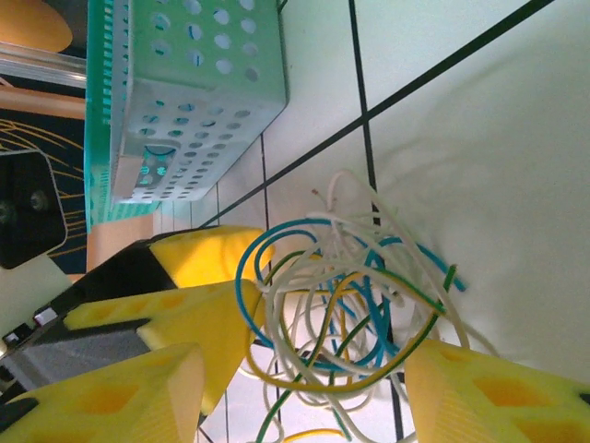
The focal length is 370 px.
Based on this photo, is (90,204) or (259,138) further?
(90,204)

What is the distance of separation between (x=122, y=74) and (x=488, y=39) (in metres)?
0.354

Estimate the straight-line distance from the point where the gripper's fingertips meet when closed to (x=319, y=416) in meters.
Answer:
0.100

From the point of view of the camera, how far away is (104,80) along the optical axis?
0.350 metres

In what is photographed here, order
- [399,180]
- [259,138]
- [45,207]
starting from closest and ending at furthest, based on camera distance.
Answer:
[399,180] < [45,207] < [259,138]

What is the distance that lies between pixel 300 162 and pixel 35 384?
0.143 metres

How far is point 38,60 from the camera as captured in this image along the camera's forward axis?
2.225ft

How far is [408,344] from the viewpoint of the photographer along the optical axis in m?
0.089

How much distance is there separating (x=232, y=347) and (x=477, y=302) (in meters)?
0.075

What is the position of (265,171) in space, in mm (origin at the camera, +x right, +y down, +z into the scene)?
(-19, -35, 234)

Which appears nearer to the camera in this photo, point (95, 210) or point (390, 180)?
point (390, 180)

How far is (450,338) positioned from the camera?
0.111 meters

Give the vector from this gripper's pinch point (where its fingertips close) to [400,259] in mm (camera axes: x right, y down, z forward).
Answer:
(35, -22, 36)

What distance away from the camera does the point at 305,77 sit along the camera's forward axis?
0.191 metres

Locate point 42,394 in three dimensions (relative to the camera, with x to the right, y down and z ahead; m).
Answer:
(-0.046, 0.031, 0.066)

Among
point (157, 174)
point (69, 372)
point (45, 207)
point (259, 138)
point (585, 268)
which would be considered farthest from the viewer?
point (157, 174)

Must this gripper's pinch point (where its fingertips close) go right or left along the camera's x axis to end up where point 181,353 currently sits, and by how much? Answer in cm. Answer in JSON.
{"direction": "left", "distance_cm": 2.8}

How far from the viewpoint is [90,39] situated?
0.351 metres

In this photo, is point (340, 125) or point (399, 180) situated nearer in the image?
point (399, 180)

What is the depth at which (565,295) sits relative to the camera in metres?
0.084

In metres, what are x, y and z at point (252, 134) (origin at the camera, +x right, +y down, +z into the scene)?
(-0.027, -0.058, 0.231)

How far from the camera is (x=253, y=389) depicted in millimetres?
247

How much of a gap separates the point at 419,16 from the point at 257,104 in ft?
0.317

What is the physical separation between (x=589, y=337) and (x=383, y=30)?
0.120 m

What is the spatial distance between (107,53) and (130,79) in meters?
0.254

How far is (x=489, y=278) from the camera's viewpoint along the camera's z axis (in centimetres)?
10.1

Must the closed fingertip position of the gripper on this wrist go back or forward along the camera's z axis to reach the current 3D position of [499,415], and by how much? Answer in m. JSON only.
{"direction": "back", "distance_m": 0.036}
